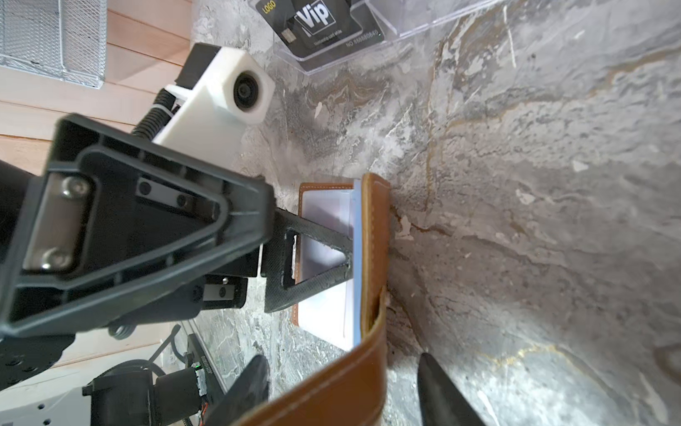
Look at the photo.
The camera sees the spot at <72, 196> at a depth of 9cm.
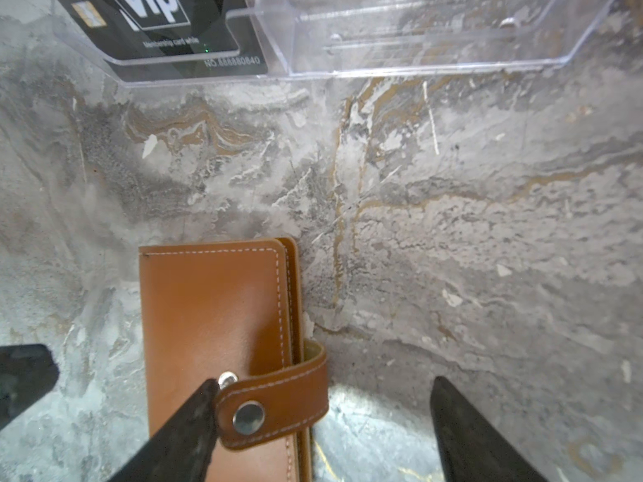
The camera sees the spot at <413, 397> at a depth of 11cm.
